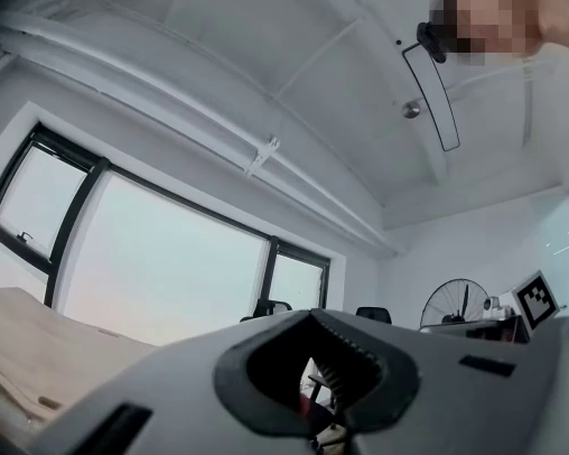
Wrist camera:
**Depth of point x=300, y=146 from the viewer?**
172 centimeters

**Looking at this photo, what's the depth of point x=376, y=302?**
229 centimeters

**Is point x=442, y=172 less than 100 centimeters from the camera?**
No

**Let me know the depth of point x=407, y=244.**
225 centimeters

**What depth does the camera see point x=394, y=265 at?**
229 centimeters

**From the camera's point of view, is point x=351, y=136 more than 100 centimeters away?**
Yes

